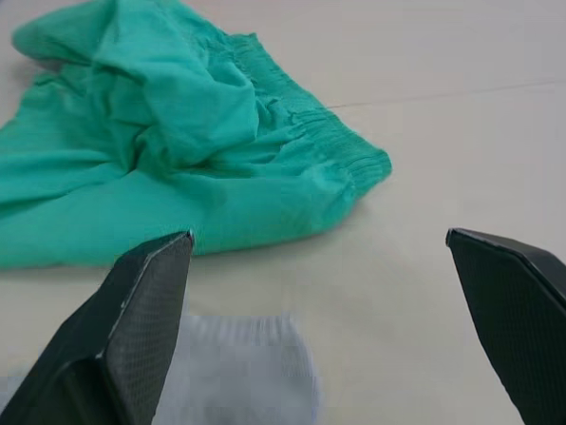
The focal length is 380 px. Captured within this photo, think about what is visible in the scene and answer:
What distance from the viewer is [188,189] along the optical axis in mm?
225

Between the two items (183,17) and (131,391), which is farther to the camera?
(183,17)

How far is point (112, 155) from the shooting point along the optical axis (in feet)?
0.809

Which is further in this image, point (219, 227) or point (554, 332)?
point (219, 227)

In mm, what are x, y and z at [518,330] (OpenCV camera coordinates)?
(45, 23, 71)

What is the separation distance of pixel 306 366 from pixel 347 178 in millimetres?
106

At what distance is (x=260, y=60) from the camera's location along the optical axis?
348mm

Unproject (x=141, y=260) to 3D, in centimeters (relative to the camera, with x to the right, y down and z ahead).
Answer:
(-2.8, 0.9, 7.3)

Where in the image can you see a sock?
(235, 381)

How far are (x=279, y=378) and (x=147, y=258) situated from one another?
0.321ft

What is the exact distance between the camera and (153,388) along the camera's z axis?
0.070 meters

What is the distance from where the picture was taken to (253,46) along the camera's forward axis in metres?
0.361

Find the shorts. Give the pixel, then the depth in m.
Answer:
(168, 143), 0.229 m

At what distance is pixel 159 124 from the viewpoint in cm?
23.2

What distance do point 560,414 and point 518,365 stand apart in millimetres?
10

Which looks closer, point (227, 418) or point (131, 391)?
point (131, 391)

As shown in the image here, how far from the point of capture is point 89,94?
25.8cm

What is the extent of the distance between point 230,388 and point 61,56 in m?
0.311

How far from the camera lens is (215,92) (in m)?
0.229
